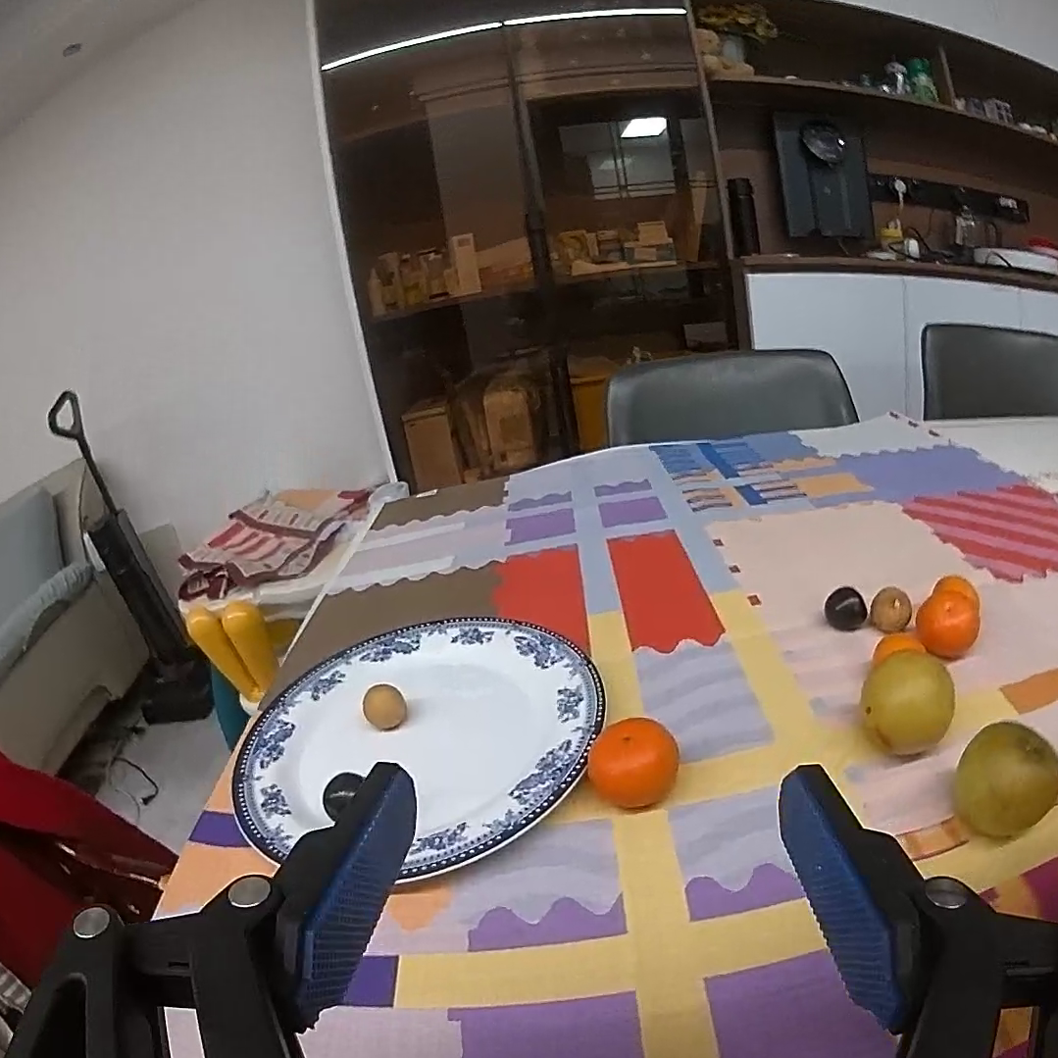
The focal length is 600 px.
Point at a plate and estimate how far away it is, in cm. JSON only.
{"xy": [505, 733], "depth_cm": 31.6}
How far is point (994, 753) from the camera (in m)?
0.199
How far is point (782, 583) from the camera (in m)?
0.414
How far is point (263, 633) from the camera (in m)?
1.137
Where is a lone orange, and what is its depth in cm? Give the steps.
Position in the image: (632, 760)
Opposite edges: (587, 763), (680, 763)
Size in the image = 680 - 587 = 93 px
Physical size ≈ 4.0 cm
Depth = focal length · physical size / size in the image = 600 · 4.0 / 93 = 25.8 cm
